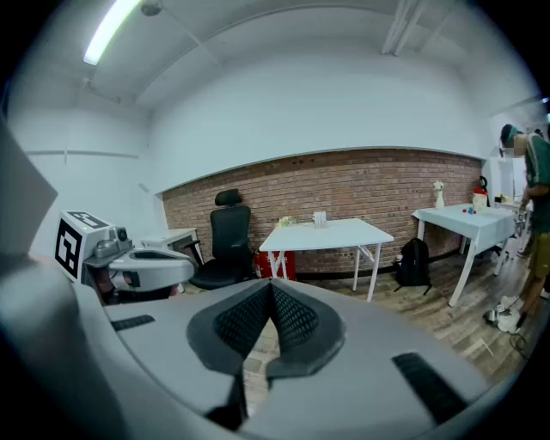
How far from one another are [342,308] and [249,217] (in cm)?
134.8

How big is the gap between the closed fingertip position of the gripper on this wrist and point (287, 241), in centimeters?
73.2

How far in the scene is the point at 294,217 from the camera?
4.585ft

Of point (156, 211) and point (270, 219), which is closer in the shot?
point (270, 219)

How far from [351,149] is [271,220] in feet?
3.671

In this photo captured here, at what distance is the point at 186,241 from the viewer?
1739mm

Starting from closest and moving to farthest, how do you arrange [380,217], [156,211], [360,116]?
1. [360,116]
2. [380,217]
3. [156,211]

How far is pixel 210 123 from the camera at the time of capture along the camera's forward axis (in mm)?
1296

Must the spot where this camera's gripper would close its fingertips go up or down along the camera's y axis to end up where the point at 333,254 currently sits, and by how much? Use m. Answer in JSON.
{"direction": "down", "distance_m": 0.376}

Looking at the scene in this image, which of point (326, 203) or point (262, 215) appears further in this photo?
point (262, 215)

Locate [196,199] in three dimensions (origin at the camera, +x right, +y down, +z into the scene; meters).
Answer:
(-1.117, -0.246, 1.683)

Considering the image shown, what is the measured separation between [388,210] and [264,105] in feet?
5.708

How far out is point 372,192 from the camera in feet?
3.787

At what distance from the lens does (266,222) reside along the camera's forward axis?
4.864 ft

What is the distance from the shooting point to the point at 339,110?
975 mm

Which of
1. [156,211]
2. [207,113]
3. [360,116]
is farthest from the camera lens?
[156,211]

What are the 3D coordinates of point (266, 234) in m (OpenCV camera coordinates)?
(-0.093, 0.201, 1.508)

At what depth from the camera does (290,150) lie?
1159mm

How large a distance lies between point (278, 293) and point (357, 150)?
152.1 centimetres

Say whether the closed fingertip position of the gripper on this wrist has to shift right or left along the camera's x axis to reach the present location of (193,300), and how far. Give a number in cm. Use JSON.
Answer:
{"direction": "left", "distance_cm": 4.1}

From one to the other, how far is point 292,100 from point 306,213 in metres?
1.205

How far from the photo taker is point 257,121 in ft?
3.862

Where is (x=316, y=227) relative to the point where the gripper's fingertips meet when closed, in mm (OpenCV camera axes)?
(342, 29, 904)

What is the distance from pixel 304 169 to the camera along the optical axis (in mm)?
1287

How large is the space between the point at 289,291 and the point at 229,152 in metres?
1.520

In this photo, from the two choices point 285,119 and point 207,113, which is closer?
point 285,119

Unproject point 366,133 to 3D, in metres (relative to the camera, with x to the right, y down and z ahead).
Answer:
(0.869, -0.792, 0.956)
